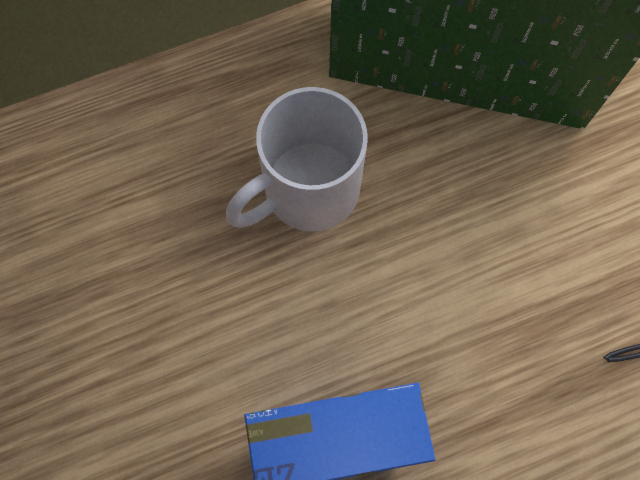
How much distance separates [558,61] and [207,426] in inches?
13.76

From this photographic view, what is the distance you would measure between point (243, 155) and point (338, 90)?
93 mm

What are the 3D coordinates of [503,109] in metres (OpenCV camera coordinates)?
(0.143, -0.102, 0.617)

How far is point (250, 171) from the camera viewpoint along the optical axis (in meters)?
0.608

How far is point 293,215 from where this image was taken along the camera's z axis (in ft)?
1.856

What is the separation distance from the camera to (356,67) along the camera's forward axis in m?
0.606

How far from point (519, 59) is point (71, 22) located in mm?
1113

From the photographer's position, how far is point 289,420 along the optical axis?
38.4cm

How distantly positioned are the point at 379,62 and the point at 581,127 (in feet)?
0.551

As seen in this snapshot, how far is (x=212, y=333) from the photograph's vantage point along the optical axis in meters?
0.573

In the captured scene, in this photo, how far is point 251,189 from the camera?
51.9 cm

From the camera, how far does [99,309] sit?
1.894 feet

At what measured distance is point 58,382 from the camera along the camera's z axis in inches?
22.13

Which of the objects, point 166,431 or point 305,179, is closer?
point 166,431

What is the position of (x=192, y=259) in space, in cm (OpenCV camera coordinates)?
(-9.5, 1.5, 58.8)

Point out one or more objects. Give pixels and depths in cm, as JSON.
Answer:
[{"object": "mug", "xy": [306, 155], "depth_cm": 60.8}]

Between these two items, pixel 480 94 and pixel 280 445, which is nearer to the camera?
pixel 280 445

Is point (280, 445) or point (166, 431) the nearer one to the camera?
point (280, 445)
